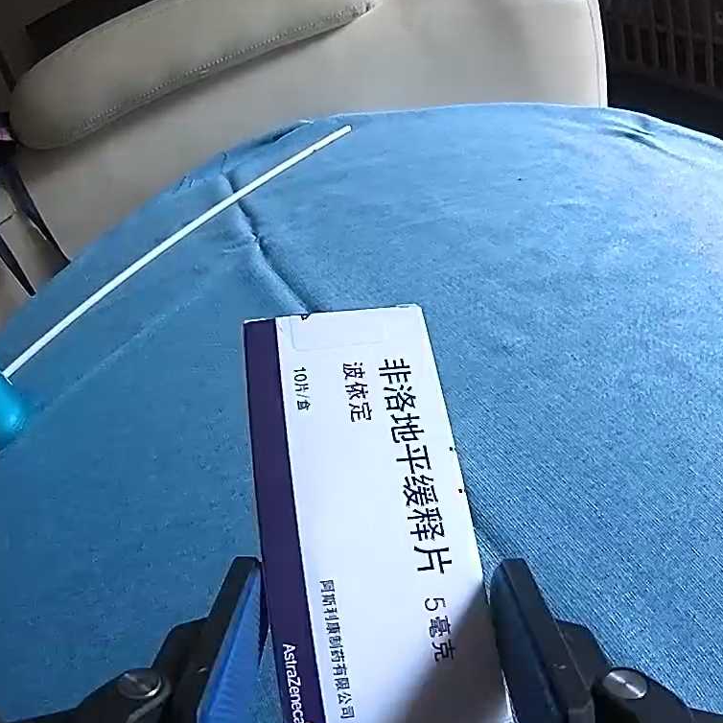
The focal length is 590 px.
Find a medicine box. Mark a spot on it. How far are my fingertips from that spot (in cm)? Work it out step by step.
Where the fingertips would meet: pixel (372, 575), depth ≈ 13.1 cm
Medicine box: pixel (375, 532), depth ≈ 11.9 cm
Ahead = object depth − fingertip depth = 11.9 − 13.1 = -1.2 cm
Right of the fingertips ≈ 0.1 cm
Down from the fingertips ≈ -1.2 cm
Total distance = √(ahead² + right² + down²) = √((-1.2)² + 0.1² + (-1.2)²) = 1.7 cm
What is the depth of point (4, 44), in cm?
302.6
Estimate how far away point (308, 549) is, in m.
0.116
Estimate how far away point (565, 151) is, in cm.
50.9
